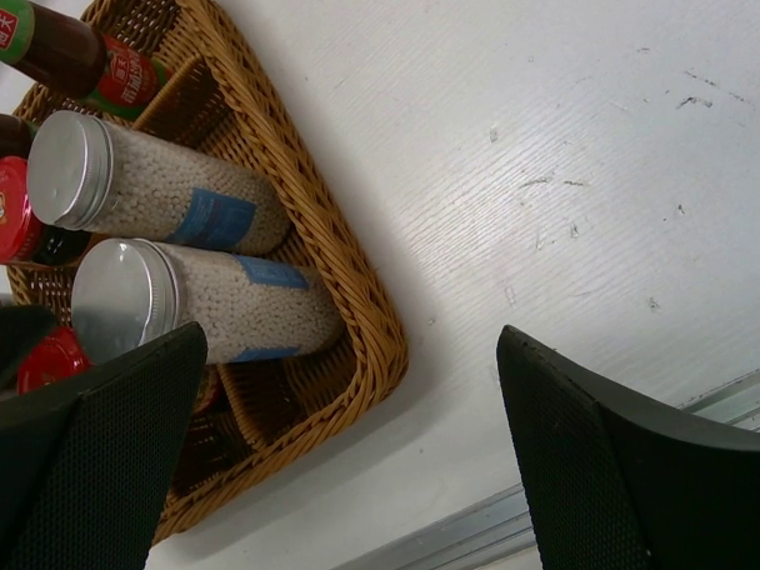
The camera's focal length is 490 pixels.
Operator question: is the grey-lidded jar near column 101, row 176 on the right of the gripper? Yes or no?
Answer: No.
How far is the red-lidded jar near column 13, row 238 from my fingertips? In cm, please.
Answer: 24.7
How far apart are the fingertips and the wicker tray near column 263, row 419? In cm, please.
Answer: 18.2
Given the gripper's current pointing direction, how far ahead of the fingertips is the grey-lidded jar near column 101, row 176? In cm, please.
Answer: 10.3
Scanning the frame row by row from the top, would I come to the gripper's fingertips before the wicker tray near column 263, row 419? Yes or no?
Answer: Yes.
